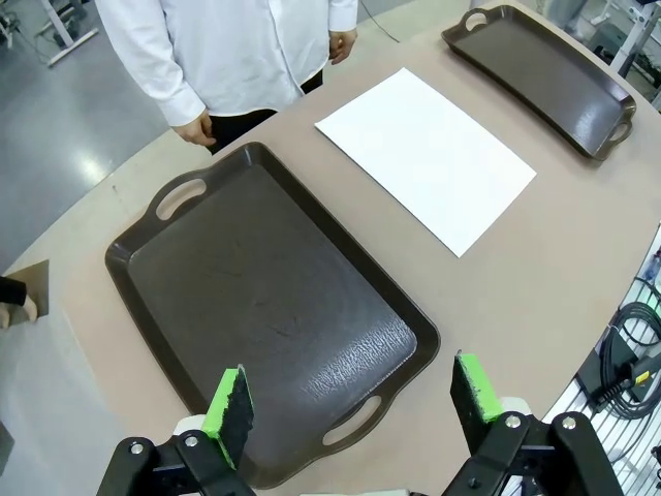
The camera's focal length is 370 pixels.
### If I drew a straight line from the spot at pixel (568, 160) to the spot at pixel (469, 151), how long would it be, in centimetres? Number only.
19.1

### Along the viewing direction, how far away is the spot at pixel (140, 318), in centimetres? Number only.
43.7

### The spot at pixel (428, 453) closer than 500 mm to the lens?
Yes

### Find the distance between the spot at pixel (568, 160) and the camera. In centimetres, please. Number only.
53.5

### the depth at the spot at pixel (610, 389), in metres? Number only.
0.511

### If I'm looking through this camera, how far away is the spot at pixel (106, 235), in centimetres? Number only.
139.6

